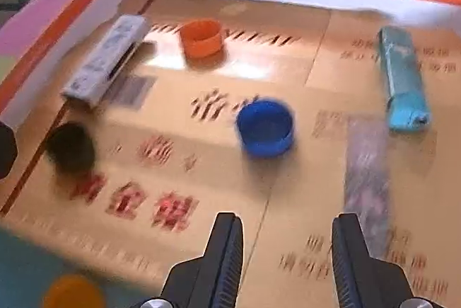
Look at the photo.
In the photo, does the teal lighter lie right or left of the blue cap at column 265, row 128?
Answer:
Right.
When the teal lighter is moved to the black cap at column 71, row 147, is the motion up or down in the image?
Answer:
Down.
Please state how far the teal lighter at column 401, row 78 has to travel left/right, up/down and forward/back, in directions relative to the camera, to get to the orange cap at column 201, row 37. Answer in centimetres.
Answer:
Left: 12.3 centimeters; up: 3.2 centimeters; forward: 5.2 centimeters.
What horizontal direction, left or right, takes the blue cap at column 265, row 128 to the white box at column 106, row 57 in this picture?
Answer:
Left.
